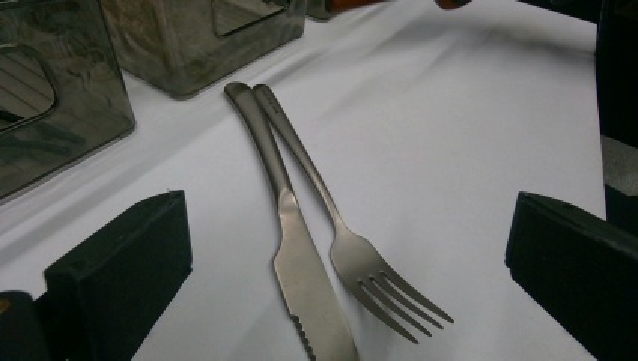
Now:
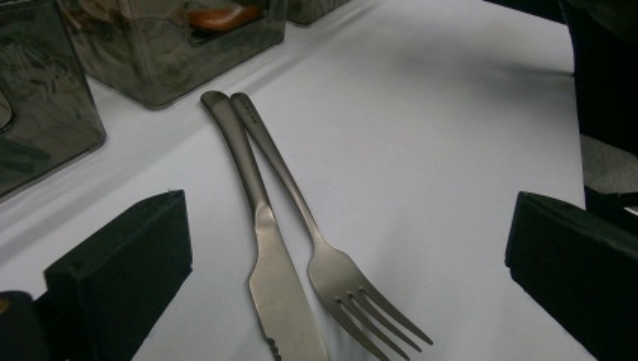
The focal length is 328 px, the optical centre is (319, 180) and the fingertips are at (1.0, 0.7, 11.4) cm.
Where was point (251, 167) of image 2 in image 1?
[274, 155]
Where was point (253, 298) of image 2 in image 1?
[278, 278]
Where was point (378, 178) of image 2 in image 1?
[396, 168]
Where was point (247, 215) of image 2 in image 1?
[271, 200]
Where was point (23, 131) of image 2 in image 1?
[60, 117]
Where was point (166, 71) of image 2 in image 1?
[192, 62]
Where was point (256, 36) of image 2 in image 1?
[277, 30]
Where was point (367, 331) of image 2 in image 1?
[388, 310]
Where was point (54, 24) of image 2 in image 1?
[95, 15]
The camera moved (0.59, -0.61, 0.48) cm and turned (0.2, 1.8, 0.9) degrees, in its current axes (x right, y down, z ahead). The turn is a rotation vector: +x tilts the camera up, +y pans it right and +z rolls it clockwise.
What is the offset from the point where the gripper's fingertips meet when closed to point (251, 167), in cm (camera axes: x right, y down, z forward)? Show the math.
In image 1: (274, 155)
Lens distortion: small
With the camera's turn undone = (274, 155) rotated by (-0.2, -1.8, -0.9) degrees = (263, 157)
Disparity in x = 263 - 251 = 12 px
Pixels from centre = 263 - 319 = -56 px
Depth = (focal length * move right - pixels from centre * move ahead) / disparity = (328 * 0.59 - (-56) * 0.48) / 12 = (193.52 - (-26.88)) / 12 = 220.4 / 12 = 18.4 cm
Right of the camera = (x - centre x) * depth / focal length = (251 - 319) * 18.4 / 328 = -3.8 cm
Down from the camera = (y - centre y) * depth / focal length = (167 - 180) * 18.4 / 328 = -0.7 cm
Offset = (right, down, depth) - fingertips = (-3.8, -0.7, 18.4) - (1.0, 0.7, 11.4) = (-4.8, -1.4, 7.0) cm
Between the fingers? no
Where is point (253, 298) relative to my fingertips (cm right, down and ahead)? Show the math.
In image 1: (278, 278)
Lens distortion: small
With the camera's turn undone = (278, 278) rotated by (-0.2, -1.8, -0.9) degrees = (269, 280)
Disparity in y = 280 - 298 = -18 px
Pixels from centre = 280 - 180 = 100 px
Depth = (focal length * move down - pixels from centre * move ahead) / disparity = (328 * (-0.61) - 100 * 0.48) / (-18) = (-200.08 - 48) / (-18) = -248.08 / (-18) = 13.8 cm
Right of the camera = (x - centre x) * depth / focal length = (253 - 319) * 13.8 / 328 = -2.8 cm
Down from the camera = (y - centre y) * depth / focal length = (298 - 180) * 13.8 / 328 = 5.0 cm
Offset = (right, down, depth) - fingertips = (-2.8, 5.0, 13.8) - (1.0, 0.7, 11.4) = (-3.8, 4.3, 2.4) cm
Between the fingers? no
